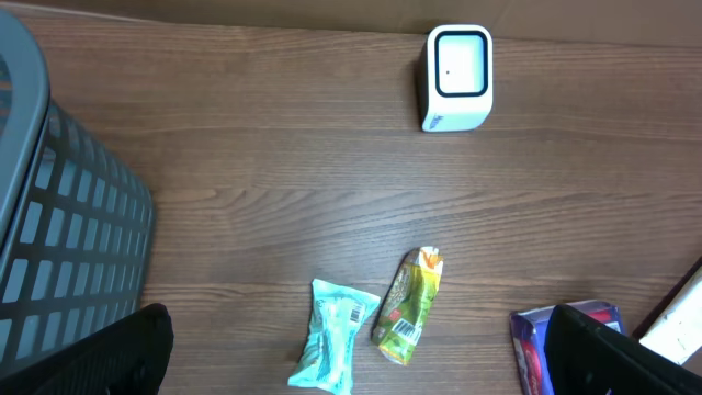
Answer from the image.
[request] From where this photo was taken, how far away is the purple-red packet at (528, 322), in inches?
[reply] It's about 17.1 inches away.
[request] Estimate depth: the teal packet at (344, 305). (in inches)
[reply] It's 17.0 inches away.
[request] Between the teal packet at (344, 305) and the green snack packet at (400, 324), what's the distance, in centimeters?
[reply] The distance is about 7.0 centimeters.
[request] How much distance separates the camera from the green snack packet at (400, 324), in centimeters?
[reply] It's roughly 40.9 centimeters from the lens.
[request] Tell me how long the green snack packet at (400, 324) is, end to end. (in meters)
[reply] close to 0.139 meters
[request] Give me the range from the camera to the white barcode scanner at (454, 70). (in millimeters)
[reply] About 466 millimeters from the camera.
